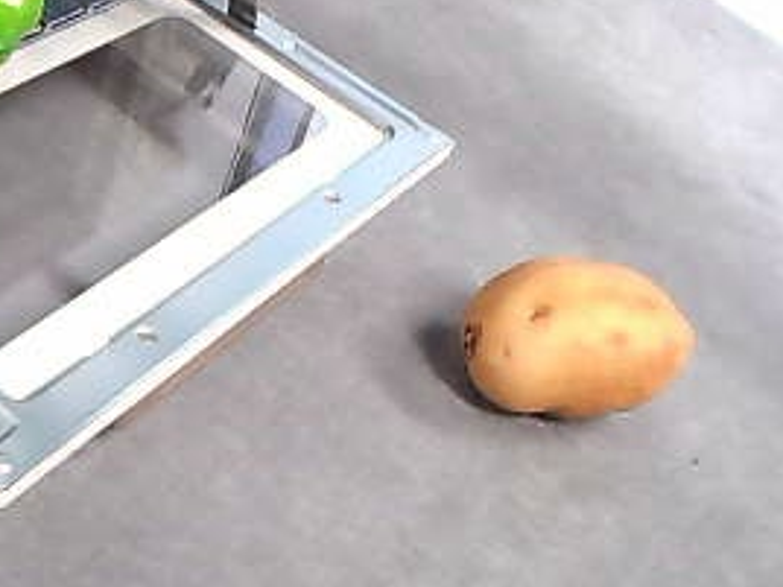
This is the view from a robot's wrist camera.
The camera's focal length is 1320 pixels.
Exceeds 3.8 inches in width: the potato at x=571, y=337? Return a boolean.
False
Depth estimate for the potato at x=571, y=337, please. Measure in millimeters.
Approximately 499 millimeters.
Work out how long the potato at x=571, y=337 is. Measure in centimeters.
Approximately 9.1 centimeters.
